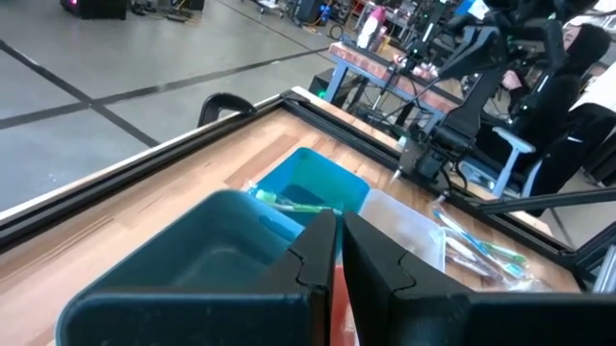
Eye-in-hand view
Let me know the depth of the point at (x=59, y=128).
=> Somewhere near 1.7 meters.
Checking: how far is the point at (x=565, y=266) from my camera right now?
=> It's roughly 0.7 meters from the lens.
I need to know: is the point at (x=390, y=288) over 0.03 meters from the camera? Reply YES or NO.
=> YES
